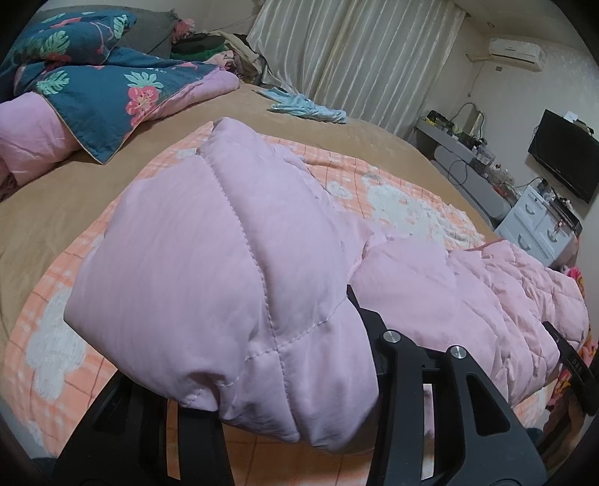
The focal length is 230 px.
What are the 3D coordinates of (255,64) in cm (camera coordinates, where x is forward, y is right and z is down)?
(171.4, -41.6, -165.4)

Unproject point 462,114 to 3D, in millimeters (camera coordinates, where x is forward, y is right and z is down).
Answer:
(2133, 2150, -1621)

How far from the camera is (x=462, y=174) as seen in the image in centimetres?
164.8

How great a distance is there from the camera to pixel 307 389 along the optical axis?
0.06 m

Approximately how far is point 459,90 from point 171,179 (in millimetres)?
3562

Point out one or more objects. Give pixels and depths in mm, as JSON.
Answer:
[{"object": "pink padded coat", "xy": [232, 269], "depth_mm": 55}]

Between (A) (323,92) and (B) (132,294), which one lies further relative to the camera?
(A) (323,92)

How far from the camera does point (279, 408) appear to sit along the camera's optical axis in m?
0.06

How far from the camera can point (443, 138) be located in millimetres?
1971

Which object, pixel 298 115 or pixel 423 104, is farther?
pixel 423 104

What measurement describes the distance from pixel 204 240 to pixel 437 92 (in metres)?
3.38

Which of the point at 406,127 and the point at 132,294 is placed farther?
the point at 406,127

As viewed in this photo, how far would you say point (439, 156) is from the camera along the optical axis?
198.7 centimetres

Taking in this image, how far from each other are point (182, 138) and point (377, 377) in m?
0.63

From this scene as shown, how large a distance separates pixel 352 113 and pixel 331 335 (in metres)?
2.90

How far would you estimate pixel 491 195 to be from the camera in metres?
1.32

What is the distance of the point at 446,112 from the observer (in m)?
2.31

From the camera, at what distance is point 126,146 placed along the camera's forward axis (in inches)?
16.22
